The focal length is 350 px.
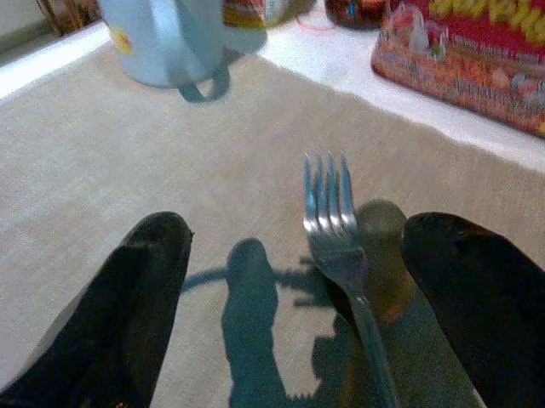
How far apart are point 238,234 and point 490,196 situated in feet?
0.466

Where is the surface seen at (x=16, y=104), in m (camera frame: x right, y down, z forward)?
(-0.163, -0.062, 0.222)

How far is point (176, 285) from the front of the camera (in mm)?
85

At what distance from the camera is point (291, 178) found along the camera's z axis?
19.3 centimetres

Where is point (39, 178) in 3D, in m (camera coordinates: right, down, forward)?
(-0.124, -0.012, 0.185)

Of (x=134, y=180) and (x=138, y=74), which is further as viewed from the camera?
(x=138, y=74)

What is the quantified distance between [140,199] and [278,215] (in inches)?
2.84

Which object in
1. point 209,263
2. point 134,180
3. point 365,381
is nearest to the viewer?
point 365,381

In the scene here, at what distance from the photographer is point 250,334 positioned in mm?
140

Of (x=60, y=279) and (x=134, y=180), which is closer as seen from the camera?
(x=60, y=279)

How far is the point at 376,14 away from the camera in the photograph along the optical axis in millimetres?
286

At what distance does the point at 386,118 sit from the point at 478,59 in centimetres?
6.1

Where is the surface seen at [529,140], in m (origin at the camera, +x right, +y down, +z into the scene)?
(0.169, -0.039, 0.223)

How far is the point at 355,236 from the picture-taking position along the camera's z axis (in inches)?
6.55

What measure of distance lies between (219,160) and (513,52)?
0.177 m

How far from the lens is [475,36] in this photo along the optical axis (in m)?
0.198

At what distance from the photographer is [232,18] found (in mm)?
288

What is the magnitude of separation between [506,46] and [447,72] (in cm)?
3.3

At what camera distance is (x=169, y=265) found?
0.079 m

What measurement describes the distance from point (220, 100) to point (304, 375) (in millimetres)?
176

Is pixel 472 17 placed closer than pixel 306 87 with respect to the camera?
Yes

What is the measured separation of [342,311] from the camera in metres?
0.146

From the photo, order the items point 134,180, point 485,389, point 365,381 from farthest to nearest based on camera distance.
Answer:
1. point 134,180
2. point 365,381
3. point 485,389
